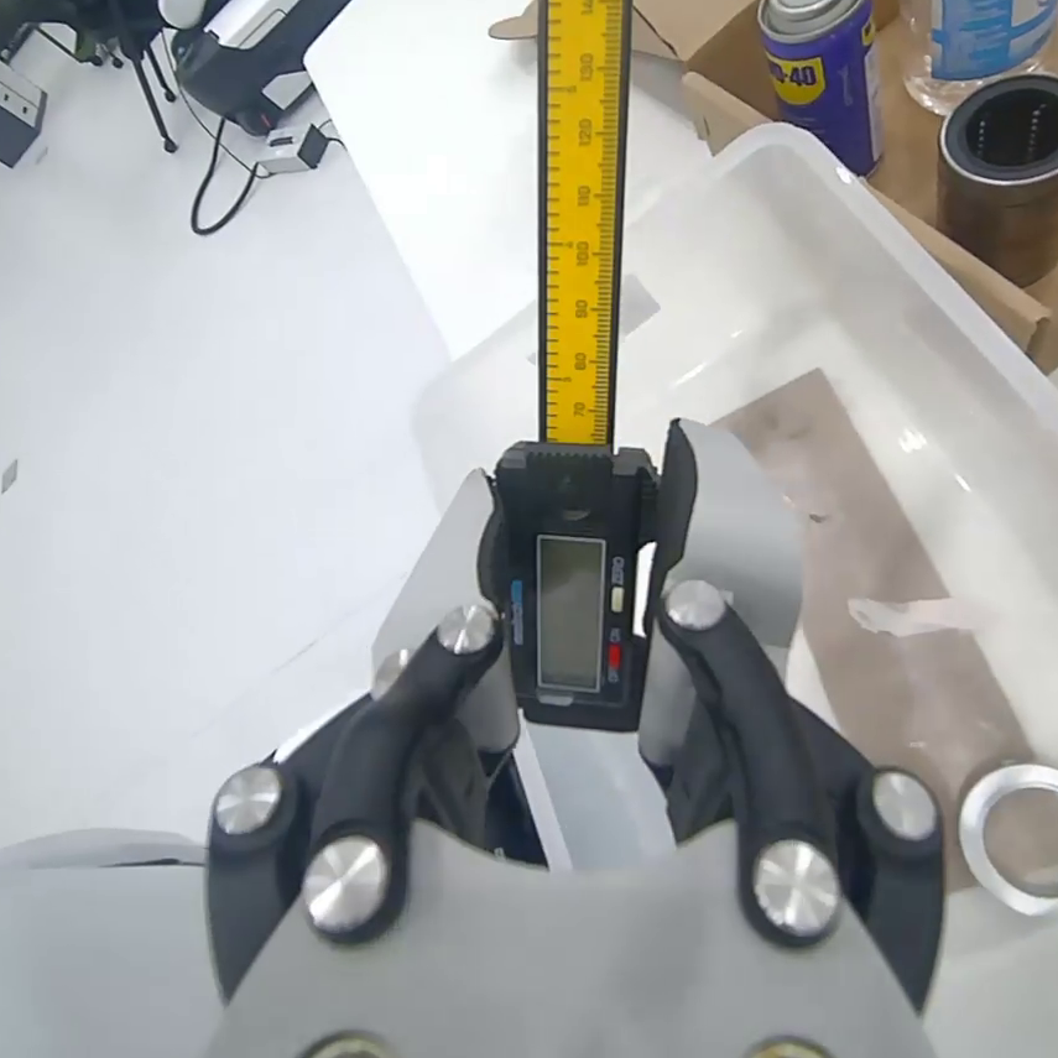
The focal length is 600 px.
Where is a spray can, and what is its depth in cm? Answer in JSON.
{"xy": [818, 36], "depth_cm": 22.3}
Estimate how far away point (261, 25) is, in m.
1.82
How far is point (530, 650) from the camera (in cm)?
12.6
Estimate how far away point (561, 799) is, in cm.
20.4
